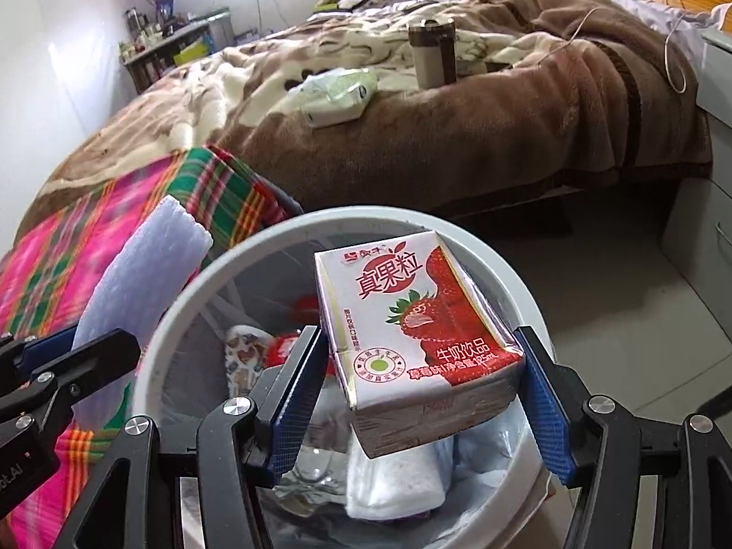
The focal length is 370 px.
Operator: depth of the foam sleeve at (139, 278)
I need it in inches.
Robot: 4.4 in.
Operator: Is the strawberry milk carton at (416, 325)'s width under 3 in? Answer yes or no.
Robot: Yes.
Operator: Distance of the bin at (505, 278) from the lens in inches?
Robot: 7.4 in.
